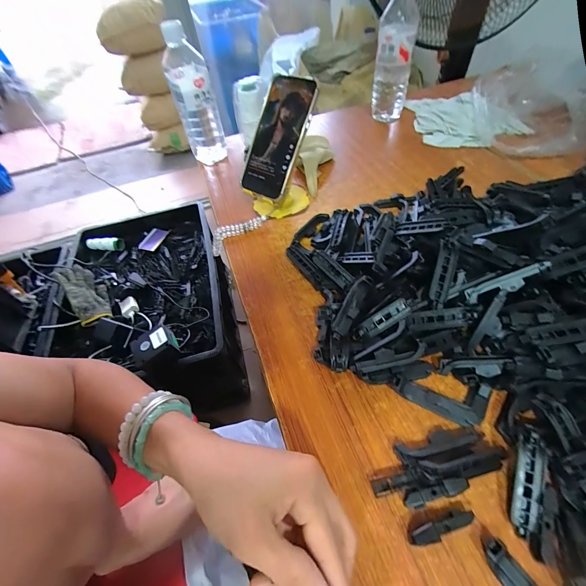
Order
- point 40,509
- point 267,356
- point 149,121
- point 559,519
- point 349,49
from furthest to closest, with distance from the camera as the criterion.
point 149,121 → point 349,49 → point 267,356 → point 559,519 → point 40,509

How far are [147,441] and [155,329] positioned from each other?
46.0 centimetres

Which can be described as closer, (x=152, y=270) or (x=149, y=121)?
(x=152, y=270)

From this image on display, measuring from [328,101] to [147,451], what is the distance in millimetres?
895

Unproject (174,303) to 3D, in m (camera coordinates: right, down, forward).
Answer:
(-0.320, 0.027, 0.814)

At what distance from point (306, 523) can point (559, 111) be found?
81.8cm

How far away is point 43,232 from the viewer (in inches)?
60.62

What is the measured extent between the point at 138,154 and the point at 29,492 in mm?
2180

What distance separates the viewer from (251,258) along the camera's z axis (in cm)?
42.7

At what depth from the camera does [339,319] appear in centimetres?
31.5

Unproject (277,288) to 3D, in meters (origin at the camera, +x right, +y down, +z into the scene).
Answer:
(-0.020, -0.007, 0.388)

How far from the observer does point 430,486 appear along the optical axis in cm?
23.6

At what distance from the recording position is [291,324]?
13.86 inches

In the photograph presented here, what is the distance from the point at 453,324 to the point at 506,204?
14.9 centimetres

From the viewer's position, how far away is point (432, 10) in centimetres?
62.8

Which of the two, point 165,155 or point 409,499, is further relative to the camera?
point 165,155

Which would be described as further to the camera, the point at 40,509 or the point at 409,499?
the point at 409,499

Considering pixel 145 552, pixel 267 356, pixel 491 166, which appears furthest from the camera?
pixel 491 166

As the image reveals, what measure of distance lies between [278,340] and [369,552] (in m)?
0.193

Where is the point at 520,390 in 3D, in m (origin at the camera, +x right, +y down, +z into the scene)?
(0.199, 0.084, 0.264)

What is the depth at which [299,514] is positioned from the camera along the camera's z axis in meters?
0.174

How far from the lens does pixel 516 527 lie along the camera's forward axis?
0.748 ft

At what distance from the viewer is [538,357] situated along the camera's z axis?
9.97 inches
